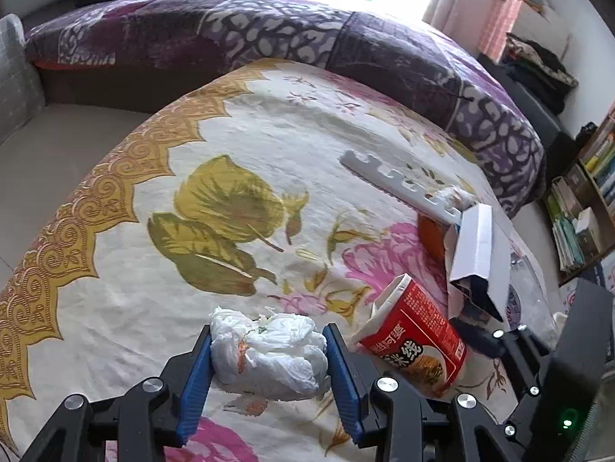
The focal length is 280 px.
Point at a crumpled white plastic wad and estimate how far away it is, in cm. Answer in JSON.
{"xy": [272, 354], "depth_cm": 9.3}
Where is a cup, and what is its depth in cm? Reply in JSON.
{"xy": [415, 336], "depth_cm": 17.2}
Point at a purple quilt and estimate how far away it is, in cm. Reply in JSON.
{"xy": [321, 31], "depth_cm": 37.9}
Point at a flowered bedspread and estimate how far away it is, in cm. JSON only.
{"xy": [142, 246], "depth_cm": 21.4}
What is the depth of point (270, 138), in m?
0.293
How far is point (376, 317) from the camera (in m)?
0.180
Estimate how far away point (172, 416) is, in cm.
6.4
